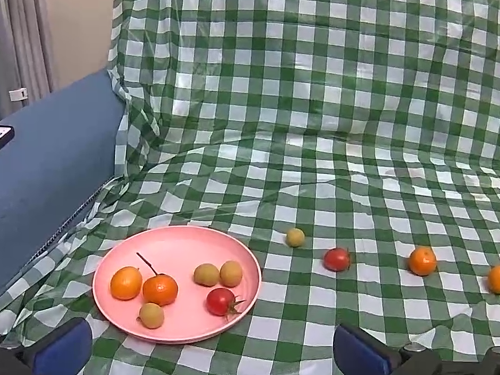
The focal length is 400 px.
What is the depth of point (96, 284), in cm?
46.2
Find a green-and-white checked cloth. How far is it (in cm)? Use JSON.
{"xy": [384, 102], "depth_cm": 71.6}
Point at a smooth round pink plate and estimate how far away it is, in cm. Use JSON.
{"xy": [175, 250], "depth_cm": 53.7}
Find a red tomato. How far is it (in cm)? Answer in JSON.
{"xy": [337, 260], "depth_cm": 50.2}
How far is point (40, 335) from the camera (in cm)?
39.9
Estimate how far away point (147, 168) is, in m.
0.738
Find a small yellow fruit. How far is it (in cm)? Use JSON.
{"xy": [231, 272], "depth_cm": 47.9}
